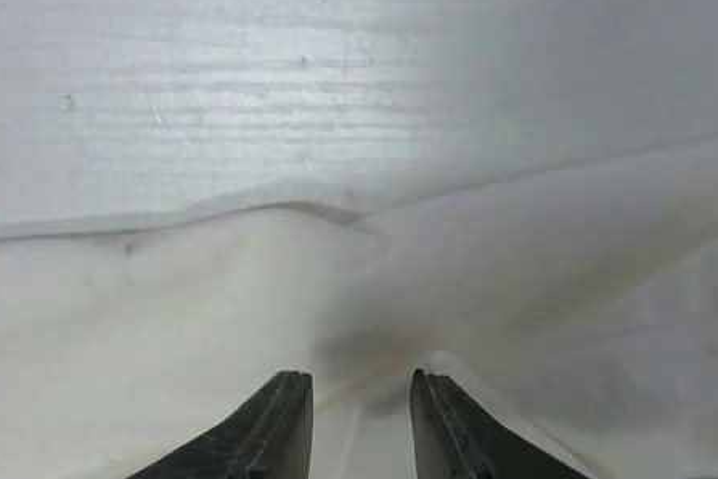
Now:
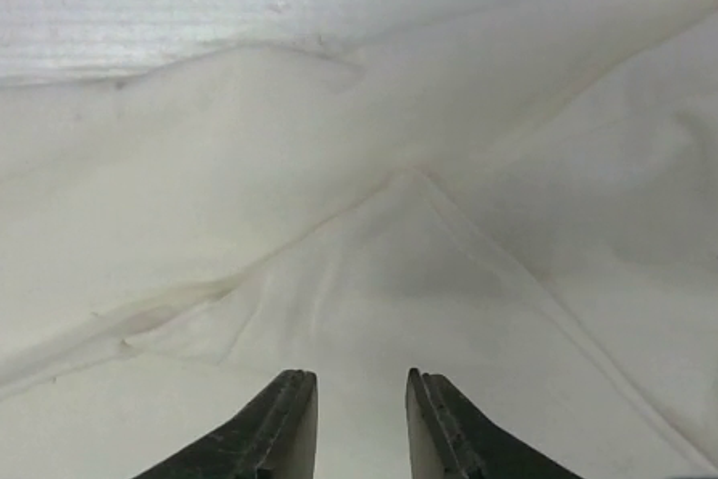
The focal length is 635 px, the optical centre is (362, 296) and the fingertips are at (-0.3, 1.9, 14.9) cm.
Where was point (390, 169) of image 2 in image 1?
[418, 347]
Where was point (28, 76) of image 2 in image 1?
[50, 223]
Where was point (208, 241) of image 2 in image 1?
[220, 401]
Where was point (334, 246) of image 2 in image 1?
[353, 417]
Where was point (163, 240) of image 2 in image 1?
[176, 394]
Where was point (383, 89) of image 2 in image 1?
[414, 252]
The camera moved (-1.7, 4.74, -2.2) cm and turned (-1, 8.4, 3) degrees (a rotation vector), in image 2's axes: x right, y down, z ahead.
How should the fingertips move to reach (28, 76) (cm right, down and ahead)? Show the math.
Match in image 1: (50, 223)
Lens distortion: small
Corrected for the turn = (50, 223) rotated by (1, -8.4, -3) degrees = (-80, 225)
Disparity in y = 225 − 76 = 149 px
Pixels from centre = 225 − 296 = -71 px
Depth = (focal length × move down − pixels from centre × move ahead) / disparity = (635 × 4.74 − (-71) × (-2.2)) / 149 = (3009.9 − 156.2) / 149 = 2853.7 / 149 = 19.2 cm
Right of the camera ≈ -10.3 cm
Down from the camera ≈ -6.7 cm
Offset = (right, down, depth) − fingertips = (-10.3, -6.7, 19.2) − (-0.3, 1.9, 14.9) = (-10.0, -8.6, 4.3) cm
If I closed now, would that point be between the fingertips? no
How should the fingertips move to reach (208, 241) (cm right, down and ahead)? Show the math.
Match in image 1: (220, 401)
Lens distortion: small
Corrected for the turn = (220, 401) rotated by (1, -8.4, -3) degrees = (125, 404)
Disparity in y = 404 − 241 = 163 px
Pixels from centre = 404 − 296 = 108 px
Depth = (focal length × move down − pixels from centre × move ahead) / disparity = (635 × 4.74 − 108 × (-2.2)) / 163 = (3009.9 − (-237.6)) / 163 = 3247.5 / 163 = 19.9 cm
Right of the camera = (x − centre x) × depth / focal length = (208 − 362) × 19.9 / 635 = -4.8 cm
Down from the camera = (y − centre y) × depth / focal length = (241 − 296) × 19.9 / 635 = -1.7 cm
Offset = (right, down, depth) − fingertips = (-4.8, -1.7, 19.9) − (-0.3, 1.9, 14.9) = (-4.5, -3.6, 5.0) cm
If I closed now, would that point be between the fingertips? no
